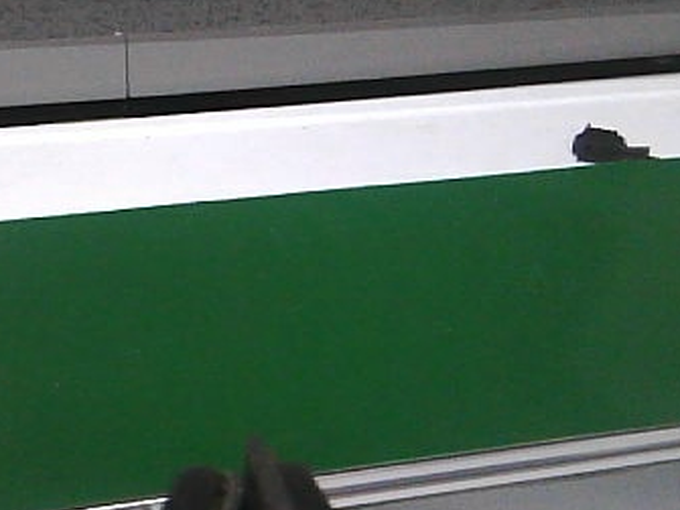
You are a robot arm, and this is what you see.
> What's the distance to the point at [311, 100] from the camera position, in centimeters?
approximately 63.1 cm
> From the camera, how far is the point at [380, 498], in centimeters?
approximately 35.4 cm
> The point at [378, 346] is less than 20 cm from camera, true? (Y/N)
N
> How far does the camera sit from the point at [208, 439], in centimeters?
approximately 34.2 cm
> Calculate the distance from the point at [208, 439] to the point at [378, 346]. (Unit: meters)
approximately 0.079 m
